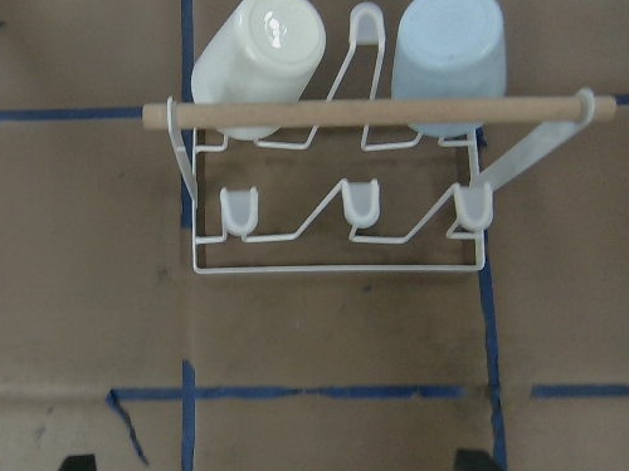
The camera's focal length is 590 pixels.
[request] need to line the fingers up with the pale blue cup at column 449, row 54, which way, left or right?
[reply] Horizontally, the pale blue cup at column 449, row 54 is offset from the gripper to the right.
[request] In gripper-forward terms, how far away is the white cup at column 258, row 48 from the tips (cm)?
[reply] The gripper's remaining advance to be level with the white cup at column 258, row 48 is 19.4 centimeters.
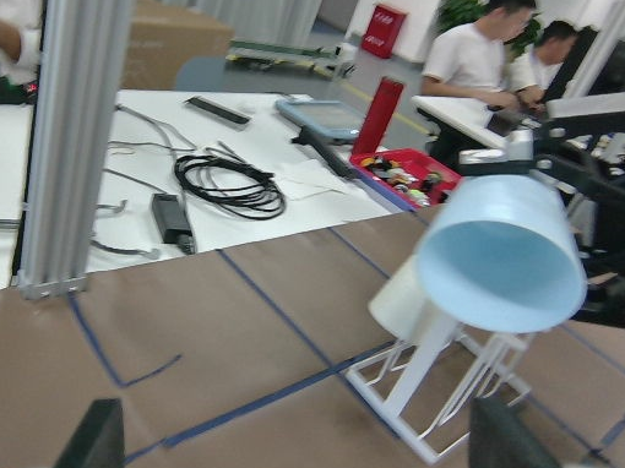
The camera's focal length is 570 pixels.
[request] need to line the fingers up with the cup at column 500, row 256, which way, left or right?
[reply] Horizontally, the cup at column 500, row 256 is offset from the gripper to the right.
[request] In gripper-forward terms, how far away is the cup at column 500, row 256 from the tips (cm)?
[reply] The gripper's remaining advance to be level with the cup at column 500, row 256 is 21.9 centimeters.
